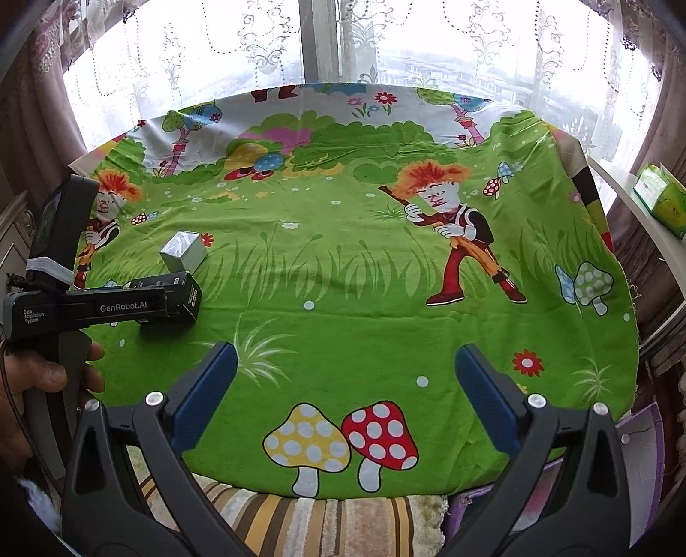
the surface at (324, 457) or the surface at (283, 91) nearer camera = surface at (324, 457)
excess range of the surface at (461, 217) relative to the surface at (243, 328) (centimetres) = 9.9
more distant of the surface at (142, 187) / the surface at (494, 426) = surface at (142, 187)
distance camera to the surface at (309, 448) (centimetres) = 16.1
